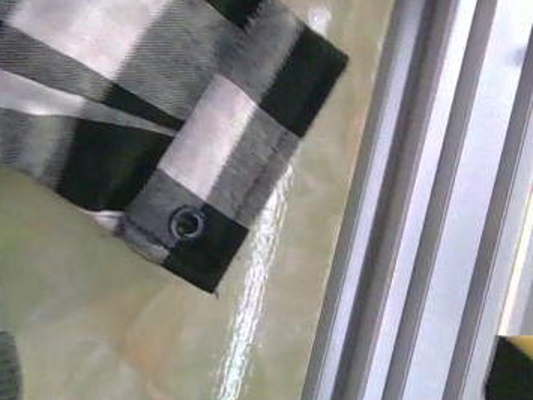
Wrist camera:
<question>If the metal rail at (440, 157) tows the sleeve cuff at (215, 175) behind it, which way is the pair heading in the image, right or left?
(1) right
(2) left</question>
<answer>(1)</answer>
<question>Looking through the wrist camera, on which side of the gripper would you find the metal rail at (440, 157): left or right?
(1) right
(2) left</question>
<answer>(1)</answer>
